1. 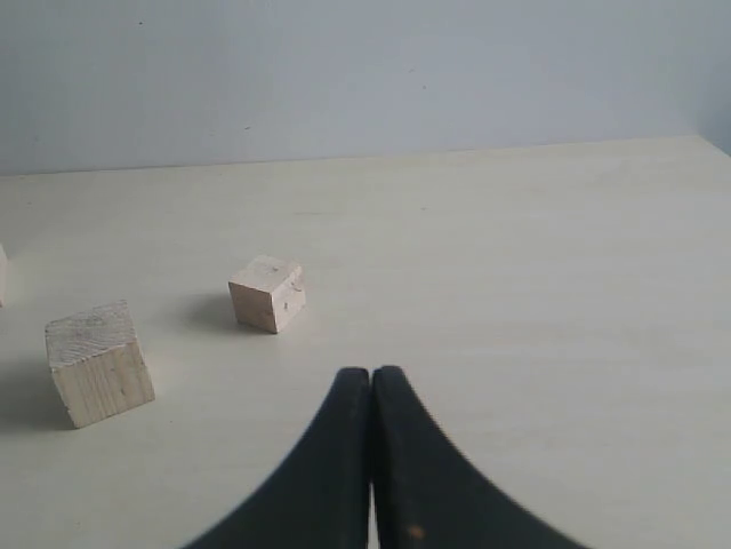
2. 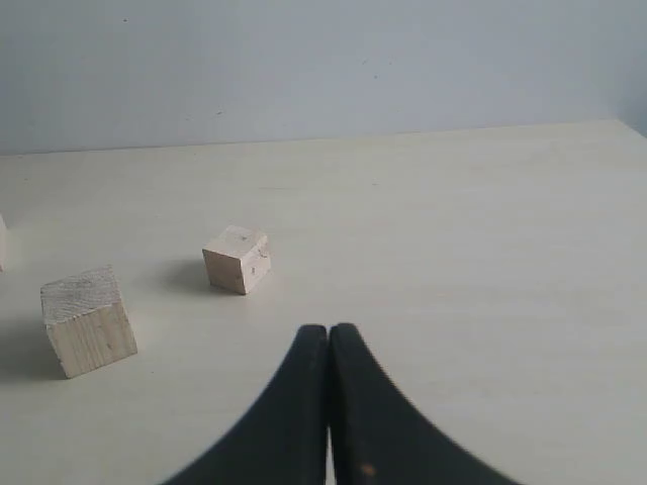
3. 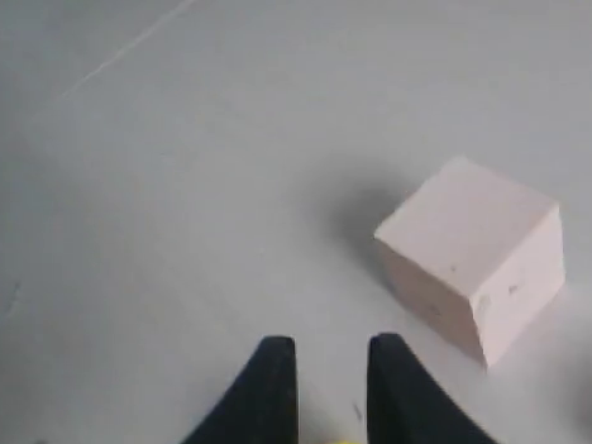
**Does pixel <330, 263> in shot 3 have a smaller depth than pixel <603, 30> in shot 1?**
yep

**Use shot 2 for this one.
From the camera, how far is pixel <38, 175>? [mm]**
637

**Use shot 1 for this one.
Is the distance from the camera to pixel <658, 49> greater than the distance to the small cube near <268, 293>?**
yep

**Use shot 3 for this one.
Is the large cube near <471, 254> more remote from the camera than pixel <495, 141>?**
nope

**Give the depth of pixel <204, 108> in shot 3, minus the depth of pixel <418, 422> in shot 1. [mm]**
631

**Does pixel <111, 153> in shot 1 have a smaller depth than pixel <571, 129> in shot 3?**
nope

